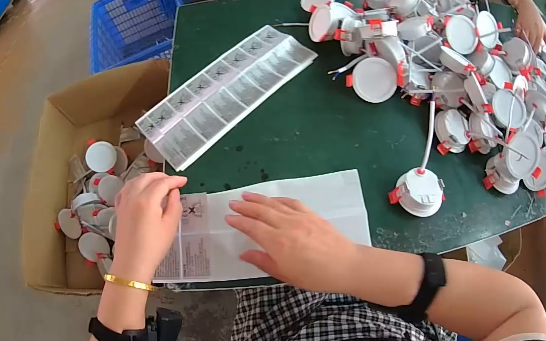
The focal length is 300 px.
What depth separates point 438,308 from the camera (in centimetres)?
24.2

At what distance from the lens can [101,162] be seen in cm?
58.4

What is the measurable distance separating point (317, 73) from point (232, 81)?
0.479 feet

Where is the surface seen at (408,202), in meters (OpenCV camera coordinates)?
(0.188, 0.044, 0.382)

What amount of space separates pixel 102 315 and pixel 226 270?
0.17 meters

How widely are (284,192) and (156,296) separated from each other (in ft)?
3.01

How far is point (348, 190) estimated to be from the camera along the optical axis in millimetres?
405

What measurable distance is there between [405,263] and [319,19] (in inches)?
17.27

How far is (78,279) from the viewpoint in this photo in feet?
1.78

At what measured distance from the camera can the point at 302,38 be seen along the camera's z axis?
527 millimetres

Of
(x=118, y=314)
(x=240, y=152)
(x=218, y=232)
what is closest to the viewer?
(x=118, y=314)

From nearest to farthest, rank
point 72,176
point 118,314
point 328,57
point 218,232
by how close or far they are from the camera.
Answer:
point 118,314
point 218,232
point 328,57
point 72,176

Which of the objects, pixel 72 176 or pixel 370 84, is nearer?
pixel 370 84

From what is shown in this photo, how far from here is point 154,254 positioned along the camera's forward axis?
30.0 cm

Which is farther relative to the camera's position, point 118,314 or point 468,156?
point 468,156

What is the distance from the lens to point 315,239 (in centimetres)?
29.3

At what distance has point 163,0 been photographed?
1.45 m

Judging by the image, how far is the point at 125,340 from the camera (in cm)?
25.3

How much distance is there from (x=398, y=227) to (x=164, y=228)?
0.31 meters

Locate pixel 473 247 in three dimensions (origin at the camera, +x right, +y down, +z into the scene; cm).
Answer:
(75.3, 28.8, 91.1)

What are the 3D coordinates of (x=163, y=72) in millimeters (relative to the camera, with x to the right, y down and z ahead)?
(-242, -219, 611)

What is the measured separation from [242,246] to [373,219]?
182 millimetres
